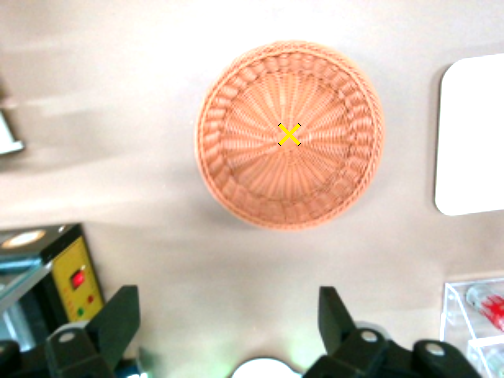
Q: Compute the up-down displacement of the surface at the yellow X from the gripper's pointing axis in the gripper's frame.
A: To bring the jaws onto the surface at the yellow X vertically in the wrist view, the gripper should travel 91 mm up.
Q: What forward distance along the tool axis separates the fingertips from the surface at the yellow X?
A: Depth-wise, along the approach, the surface at the yellow X lies in front of the fingers by 367 mm.
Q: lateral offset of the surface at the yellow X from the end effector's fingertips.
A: The off-center distance of the surface at the yellow X from the gripper centerline is 73 mm to the right.
